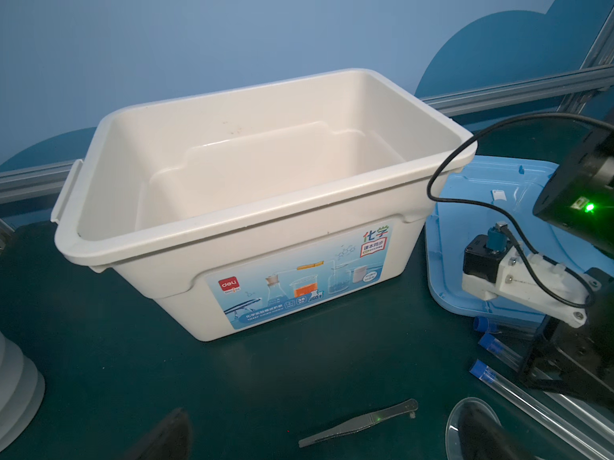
> Shifting the gripper to the camera's left: is that moving closer to the test tube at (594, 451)?
no
> Splitting the image down the middle, would the left piece hold more or less of the test tube than the right piece?
less
